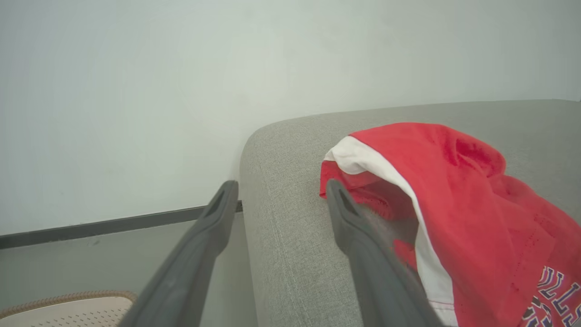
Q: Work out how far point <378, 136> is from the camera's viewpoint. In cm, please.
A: Approximately 19.6 centimetres.
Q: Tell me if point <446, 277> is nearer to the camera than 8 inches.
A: yes
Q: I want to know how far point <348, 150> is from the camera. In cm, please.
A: It's 20.4 centimetres away.
